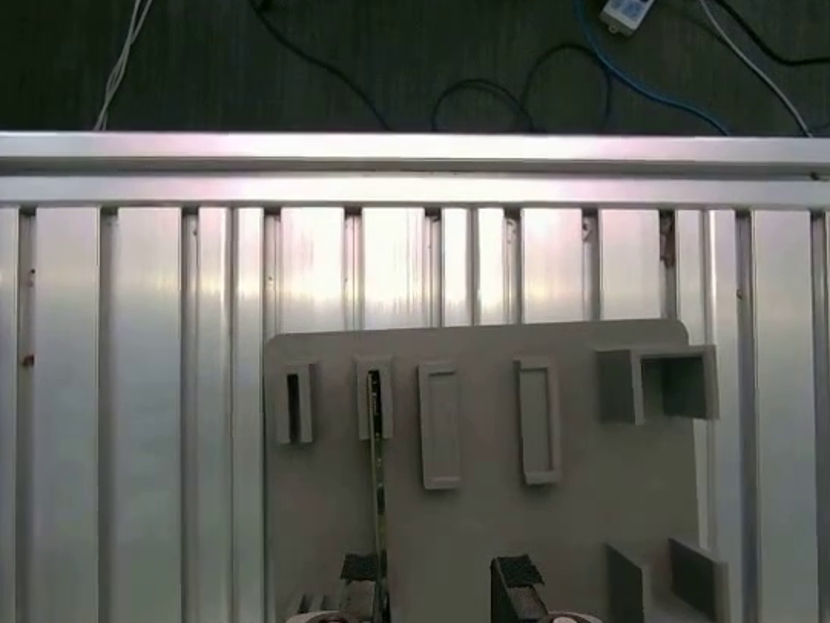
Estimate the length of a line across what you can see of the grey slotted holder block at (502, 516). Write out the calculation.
True size ≈ 20.7 cm
Opposite edges: (268, 526), (695, 508)
Size in pixels = √((695 − 268)² + (526 − 508)²) = 427 px
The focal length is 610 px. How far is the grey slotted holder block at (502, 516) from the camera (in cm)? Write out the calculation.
Distance = focal length × true size ÷ size in pixels = 610 × 20.7 ÷ 427 = 29.6 cm
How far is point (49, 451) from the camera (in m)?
0.292
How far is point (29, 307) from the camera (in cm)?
30.0
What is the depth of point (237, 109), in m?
1.128
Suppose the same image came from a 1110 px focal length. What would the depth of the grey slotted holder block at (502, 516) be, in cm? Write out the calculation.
Distance = focal length × true size ÷ size in pixels = 1110 × 20.7 ÷ 427 = 53.8 cm
